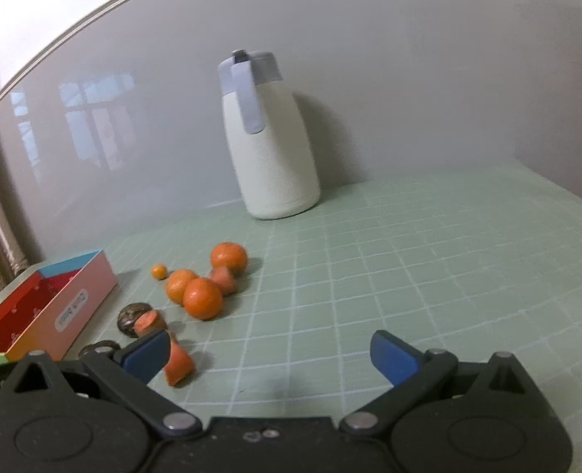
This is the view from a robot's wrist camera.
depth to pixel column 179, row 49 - 0.503 m
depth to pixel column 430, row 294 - 0.240 m
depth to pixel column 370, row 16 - 0.457 m
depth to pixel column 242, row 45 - 0.497 m
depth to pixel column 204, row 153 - 0.586 m
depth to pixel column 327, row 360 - 0.204 m
